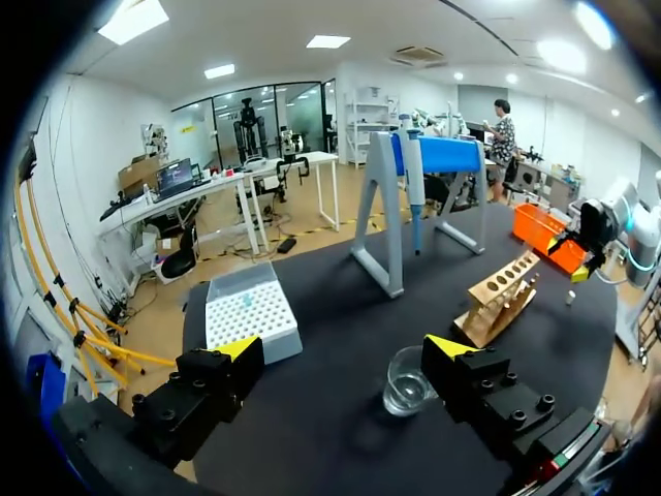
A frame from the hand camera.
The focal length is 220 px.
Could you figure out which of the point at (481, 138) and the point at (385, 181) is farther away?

The point at (481, 138).

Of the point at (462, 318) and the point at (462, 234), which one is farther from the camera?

The point at (462, 234).

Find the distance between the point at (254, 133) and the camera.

2.541 m.

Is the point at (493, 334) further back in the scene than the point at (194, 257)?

No.

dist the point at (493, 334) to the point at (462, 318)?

0.065 m.

